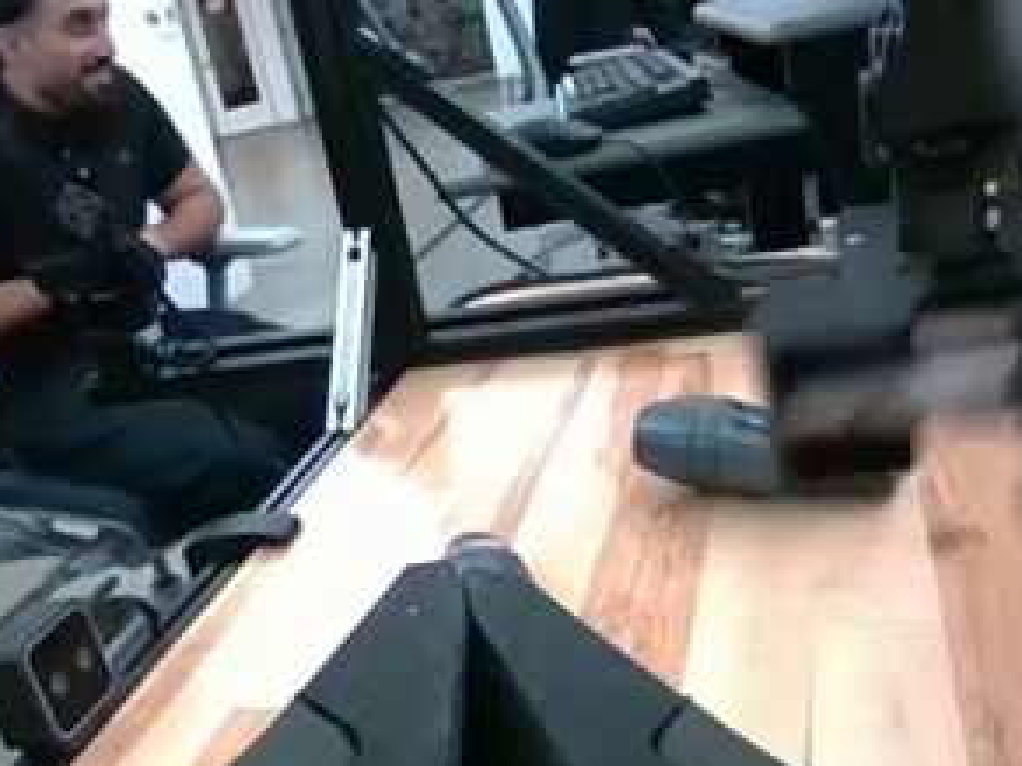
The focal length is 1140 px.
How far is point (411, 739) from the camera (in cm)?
6.8
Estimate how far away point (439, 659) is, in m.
0.079
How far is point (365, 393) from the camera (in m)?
0.763
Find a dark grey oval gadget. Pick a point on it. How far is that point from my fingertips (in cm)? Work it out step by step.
Where the fingertips would meet: pixel (462, 603), depth ≈ 10.9 cm
Dark grey oval gadget: pixel (705, 445), depth ≈ 51.4 cm
Ahead = object depth - fingertip depth = 51.4 - 10.9 = 40.5 cm
Right of the fingertips ≈ 14.9 cm
Down from the fingertips ≈ -0.2 cm
Total distance = √(ahead² + right² + down²) = √(40.5² + 14.9² + (-0.2)²) = 43.2 cm
